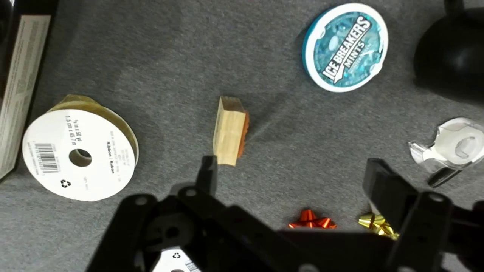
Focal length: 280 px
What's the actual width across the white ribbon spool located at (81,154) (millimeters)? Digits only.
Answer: 103
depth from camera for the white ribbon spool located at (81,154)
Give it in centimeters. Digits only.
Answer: 27.2
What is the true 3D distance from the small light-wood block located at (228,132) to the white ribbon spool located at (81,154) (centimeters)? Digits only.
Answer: 15.1
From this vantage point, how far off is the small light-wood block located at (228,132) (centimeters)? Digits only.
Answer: 23.8
